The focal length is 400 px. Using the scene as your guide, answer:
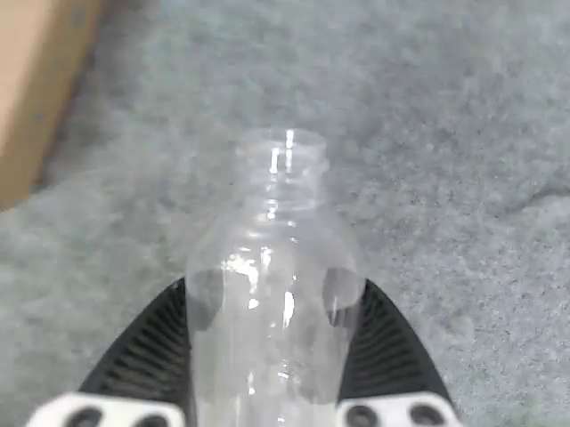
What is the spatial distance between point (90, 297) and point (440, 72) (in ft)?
0.76

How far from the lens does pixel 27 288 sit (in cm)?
21.2

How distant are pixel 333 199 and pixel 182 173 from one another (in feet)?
0.28

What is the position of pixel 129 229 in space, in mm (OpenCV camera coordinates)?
(-88, 8, 216)

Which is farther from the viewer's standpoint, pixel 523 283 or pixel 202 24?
pixel 523 283

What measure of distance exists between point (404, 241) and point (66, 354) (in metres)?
0.20

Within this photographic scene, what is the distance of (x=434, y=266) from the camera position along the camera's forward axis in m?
0.26

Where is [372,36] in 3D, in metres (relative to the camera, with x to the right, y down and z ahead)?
(0.043, -0.097, 0.219)

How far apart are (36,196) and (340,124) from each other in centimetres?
16.3

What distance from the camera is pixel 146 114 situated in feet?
0.67

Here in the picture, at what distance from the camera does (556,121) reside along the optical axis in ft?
0.82

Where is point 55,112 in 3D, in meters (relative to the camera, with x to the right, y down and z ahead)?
(-0.116, -0.050, 0.196)

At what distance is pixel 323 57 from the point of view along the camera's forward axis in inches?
8.54

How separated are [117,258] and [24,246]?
1.77 inches

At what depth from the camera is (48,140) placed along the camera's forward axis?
0.20 metres

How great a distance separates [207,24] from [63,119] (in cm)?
8.6

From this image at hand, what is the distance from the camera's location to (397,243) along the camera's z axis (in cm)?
24.7

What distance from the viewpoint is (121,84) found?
0.659 ft

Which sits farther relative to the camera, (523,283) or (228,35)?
(523,283)

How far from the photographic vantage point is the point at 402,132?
9.13 inches
